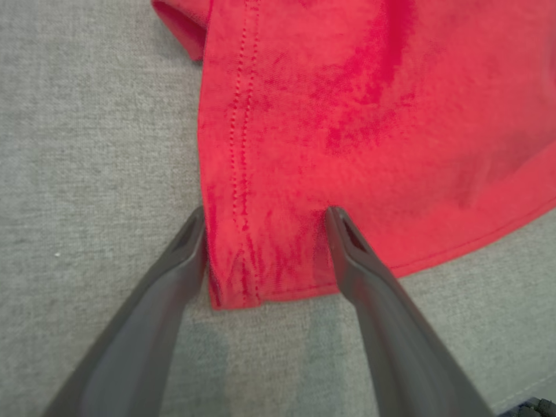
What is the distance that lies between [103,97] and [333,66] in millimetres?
90

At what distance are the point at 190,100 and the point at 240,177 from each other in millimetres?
38

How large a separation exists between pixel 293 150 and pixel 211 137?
0.031 meters

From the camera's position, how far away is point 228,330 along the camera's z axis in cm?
9.3

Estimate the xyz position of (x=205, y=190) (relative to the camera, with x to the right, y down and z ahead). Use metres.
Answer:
(-0.024, -0.006, 0.094)

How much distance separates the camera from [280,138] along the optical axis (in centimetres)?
10.8

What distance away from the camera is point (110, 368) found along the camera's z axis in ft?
0.180

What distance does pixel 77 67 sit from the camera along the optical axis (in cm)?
9.7

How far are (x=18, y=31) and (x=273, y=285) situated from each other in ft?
0.437

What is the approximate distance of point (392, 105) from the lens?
0.396 ft

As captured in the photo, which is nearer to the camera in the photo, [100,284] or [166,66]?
[100,284]

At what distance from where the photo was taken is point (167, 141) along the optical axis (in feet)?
0.329

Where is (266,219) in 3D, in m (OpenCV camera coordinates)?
(-0.004, 0.004, 0.100)

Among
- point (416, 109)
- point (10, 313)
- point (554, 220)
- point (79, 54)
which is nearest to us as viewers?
point (10, 313)

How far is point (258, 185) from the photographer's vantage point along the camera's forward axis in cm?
10.1

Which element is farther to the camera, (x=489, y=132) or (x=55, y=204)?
(x=489, y=132)

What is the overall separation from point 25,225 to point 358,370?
0.122 meters

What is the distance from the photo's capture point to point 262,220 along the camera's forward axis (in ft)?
0.325

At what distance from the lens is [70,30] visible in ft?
0.327

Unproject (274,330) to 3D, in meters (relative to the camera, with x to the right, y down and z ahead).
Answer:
(-0.001, 0.042, 0.098)

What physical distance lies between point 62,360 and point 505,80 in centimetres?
19.8

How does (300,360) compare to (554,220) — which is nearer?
(300,360)

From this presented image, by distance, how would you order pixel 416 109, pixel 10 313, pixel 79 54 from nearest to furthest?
1. pixel 10 313
2. pixel 79 54
3. pixel 416 109
